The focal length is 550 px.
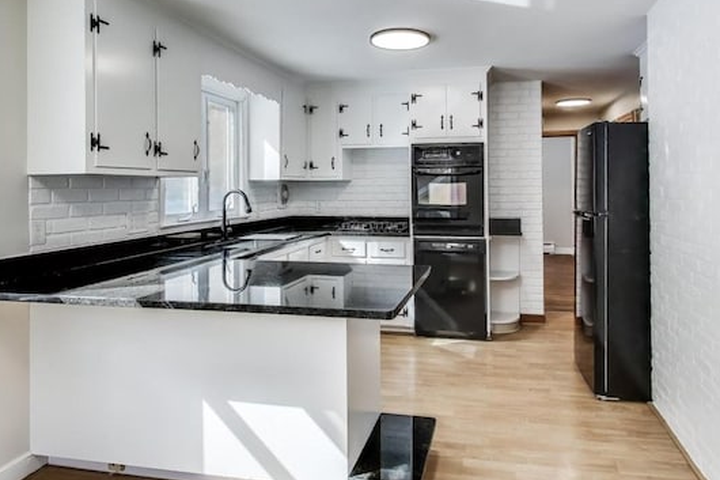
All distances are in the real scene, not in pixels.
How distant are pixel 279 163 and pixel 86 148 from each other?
7.49 feet

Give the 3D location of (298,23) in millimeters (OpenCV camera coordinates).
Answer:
(-387, -1354, 3403)

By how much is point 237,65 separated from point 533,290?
11.3 feet

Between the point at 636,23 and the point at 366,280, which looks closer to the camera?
the point at 366,280

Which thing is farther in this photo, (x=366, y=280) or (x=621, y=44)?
(x=621, y=44)

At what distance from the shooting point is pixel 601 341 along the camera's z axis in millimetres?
3339

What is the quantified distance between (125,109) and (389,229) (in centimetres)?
298

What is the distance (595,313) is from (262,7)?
8.95 ft

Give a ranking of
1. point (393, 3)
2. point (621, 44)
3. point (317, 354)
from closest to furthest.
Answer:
1. point (317, 354)
2. point (393, 3)
3. point (621, 44)

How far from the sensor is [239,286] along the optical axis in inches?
86.3

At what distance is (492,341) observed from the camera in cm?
475

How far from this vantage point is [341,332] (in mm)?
2086

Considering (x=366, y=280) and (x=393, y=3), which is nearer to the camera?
(x=366, y=280)

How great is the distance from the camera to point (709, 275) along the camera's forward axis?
2357 mm

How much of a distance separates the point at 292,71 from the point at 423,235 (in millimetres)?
1838

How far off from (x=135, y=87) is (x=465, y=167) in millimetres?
2794

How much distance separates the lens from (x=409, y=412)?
10.5 ft

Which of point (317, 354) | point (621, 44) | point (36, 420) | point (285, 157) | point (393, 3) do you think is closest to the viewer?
point (317, 354)

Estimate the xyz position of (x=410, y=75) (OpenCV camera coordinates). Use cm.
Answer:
(46, -147, 485)

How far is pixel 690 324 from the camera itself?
2593 millimetres

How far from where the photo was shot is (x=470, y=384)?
3.69m

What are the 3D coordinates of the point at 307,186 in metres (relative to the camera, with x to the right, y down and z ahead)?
(-0.54, -0.55, 5.65)

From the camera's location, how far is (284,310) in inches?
71.6
